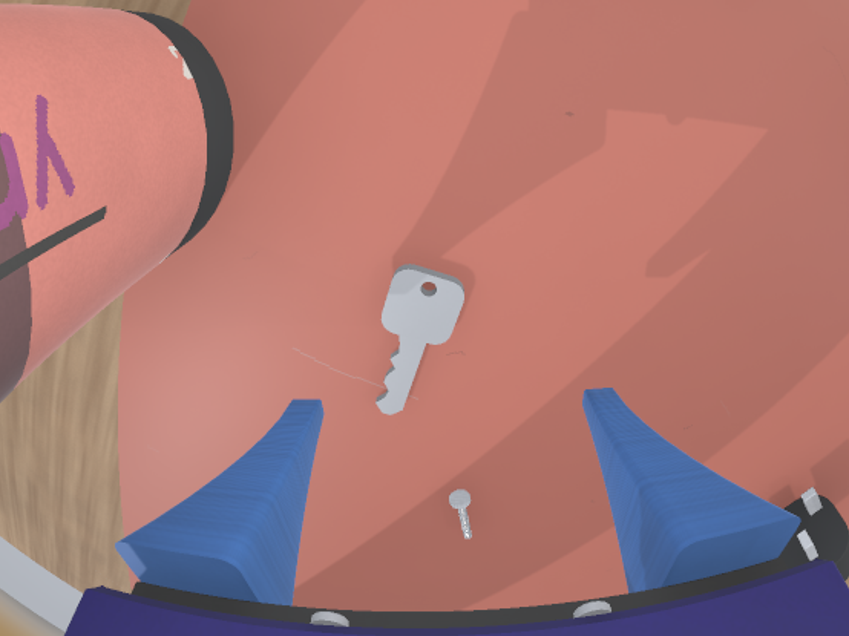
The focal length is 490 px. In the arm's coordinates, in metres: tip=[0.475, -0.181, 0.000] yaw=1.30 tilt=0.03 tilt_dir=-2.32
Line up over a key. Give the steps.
Key: pixel (416, 325)
Where the gripper would land: (453, 344)
Error right in the image ≈ -0.009 m
Error up in the image ≈ 0.008 m
Image right, in the arm's axes = (cos(yaw), sin(yaw)) = (cos(1.30), sin(1.30)) = (0.267, 0.964)
Image up, in the arm's axes = (-sin(yaw), cos(yaw)) = (-0.964, 0.267)
Move = error right × image right + error up × image up = -0.009 × (0.267, 0.964) + 0.008 × (-0.964, 0.267) = (-0.010, -0.007) m
Goal = tip + move = (0.475, -0.181) + (-0.010, -0.007) = (0.465, -0.188) m
Distance to move = √((-0.010)² + (-0.007)²) = 0.012 m
Lined up before the move (within 0.02 m)? 0.012 < 0.02, so yes
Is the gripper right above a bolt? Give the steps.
Bolt: pixel (462, 501)
Where the gripper would land: (453, 344)
Error right in the image ≈ 0.001 m
Error up in the image ≈ -0.058 m
Image right, in the arm's axes = (cos(yaw), sin(yaw)) = (cos(1.30), sin(1.30)) = (0.267, 0.964)
Image up, in the arm's axes = (-sin(yaw), cos(yaw)) = (-0.964, 0.267)
Move = error right × image right + error up × image up = 0.001 × (0.267, 0.964) + (-0.058) × (-0.964, 0.267) = (0.056, -0.015) m
Goal = tip + move = (0.475, -0.181) + (0.056, -0.015) = (0.531, -0.196) m
Distance to move = √(0.056² + (-0.015)²) = 0.058 m
Lined up (within 0.02 m)? 0.058 ≥ 0.02, so no
